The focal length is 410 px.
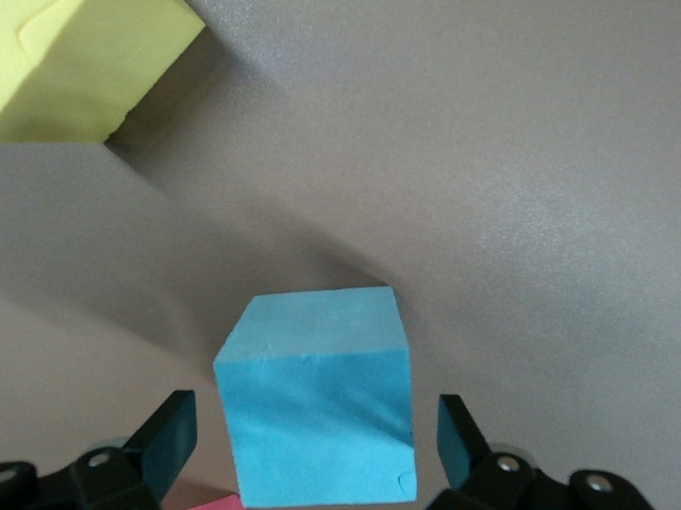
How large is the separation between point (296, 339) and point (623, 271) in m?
0.143

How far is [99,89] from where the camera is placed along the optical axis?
134mm

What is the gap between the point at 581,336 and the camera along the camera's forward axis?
18.5 centimetres

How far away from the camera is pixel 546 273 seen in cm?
17.7

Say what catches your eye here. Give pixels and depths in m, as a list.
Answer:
- blue cube (319, 409): 0.131 m
- yellow cube (76, 63): 0.115 m

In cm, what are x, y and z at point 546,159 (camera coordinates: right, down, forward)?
(8.1, -4.0, 16.4)

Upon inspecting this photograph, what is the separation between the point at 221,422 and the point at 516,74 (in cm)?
20.3

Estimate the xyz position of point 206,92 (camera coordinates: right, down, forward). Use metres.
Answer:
(-0.054, -0.066, 0.161)

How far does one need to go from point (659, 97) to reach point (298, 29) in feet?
0.459

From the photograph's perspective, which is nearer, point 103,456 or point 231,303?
point 103,456

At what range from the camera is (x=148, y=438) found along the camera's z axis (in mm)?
117

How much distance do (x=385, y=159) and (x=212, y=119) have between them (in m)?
0.071

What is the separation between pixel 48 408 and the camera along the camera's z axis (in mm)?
204

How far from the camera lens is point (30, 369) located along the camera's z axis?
0.651 feet

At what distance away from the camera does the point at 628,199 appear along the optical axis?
0.167m

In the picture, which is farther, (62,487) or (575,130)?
(575,130)

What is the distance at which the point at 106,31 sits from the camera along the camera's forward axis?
0.114 metres

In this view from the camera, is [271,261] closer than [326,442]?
No
